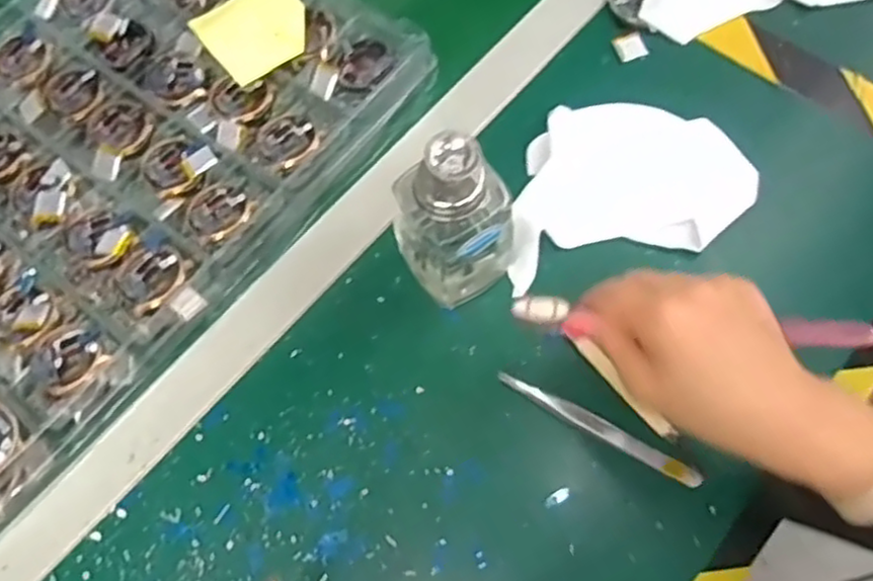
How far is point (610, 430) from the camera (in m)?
0.415
